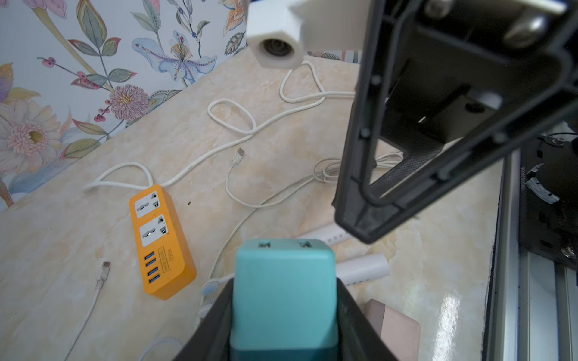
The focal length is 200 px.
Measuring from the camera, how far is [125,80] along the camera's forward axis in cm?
49.1

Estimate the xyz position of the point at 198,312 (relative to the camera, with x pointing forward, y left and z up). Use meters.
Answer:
(0.237, 0.103, -0.150)

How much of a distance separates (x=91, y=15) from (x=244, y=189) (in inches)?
18.29

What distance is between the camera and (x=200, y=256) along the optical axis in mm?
282

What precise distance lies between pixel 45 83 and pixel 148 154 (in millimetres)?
219

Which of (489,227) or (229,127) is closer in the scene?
(489,227)

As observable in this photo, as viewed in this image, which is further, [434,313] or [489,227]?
[489,227]

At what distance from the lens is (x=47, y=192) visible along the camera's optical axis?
396 millimetres

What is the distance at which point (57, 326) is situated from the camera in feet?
0.818

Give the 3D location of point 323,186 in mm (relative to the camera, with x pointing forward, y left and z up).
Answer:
(323, -59, -15)

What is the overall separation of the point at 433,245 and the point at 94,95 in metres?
0.692

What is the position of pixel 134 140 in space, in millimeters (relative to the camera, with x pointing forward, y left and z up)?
(461, 346, 75)

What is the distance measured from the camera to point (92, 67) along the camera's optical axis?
435 millimetres

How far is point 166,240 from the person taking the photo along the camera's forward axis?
268 mm

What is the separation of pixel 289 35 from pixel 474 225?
312 millimetres

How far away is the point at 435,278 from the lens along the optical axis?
0.229 metres

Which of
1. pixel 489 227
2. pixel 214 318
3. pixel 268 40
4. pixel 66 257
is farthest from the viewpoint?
pixel 66 257

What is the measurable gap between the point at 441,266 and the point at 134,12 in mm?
728

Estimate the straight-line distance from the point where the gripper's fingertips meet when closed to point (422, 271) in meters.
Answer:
0.218

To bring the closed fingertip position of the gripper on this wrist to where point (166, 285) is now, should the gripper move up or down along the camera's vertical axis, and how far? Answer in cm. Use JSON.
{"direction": "down", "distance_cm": 6.9}

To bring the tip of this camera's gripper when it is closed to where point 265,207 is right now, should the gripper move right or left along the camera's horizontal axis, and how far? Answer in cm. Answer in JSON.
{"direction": "left", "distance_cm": 3.2}

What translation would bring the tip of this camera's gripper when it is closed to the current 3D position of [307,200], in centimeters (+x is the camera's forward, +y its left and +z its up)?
(21.5, -3.3, 1.6)

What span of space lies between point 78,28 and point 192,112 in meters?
0.242

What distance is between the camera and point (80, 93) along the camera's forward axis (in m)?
0.433

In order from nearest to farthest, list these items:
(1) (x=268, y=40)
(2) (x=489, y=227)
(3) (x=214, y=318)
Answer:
(3) (x=214, y=318) < (1) (x=268, y=40) < (2) (x=489, y=227)

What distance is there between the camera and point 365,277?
0.720 ft

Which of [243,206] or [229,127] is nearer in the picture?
[243,206]
